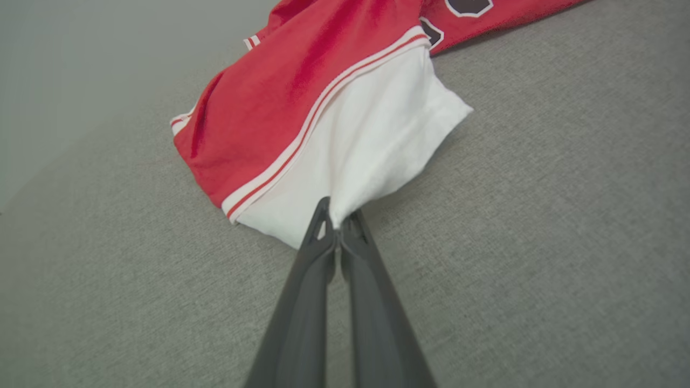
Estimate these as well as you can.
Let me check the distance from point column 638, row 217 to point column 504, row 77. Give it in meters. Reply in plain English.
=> Measured in 3D, the distance from point column 638, row 217 to point column 504, row 77 is 0.105 m.
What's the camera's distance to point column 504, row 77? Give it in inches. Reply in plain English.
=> The distance between the lens and point column 504, row 77 is 6.6 in.
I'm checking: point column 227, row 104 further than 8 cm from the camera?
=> yes
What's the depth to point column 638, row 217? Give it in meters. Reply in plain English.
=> The camera is separated from point column 638, row 217 by 0.118 m.
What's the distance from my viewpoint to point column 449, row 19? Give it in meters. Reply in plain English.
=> Looking through the camera, point column 449, row 19 is about 0.184 m away.
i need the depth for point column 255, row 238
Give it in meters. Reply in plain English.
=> Point column 255, row 238 has a depth from the camera of 0.161 m.
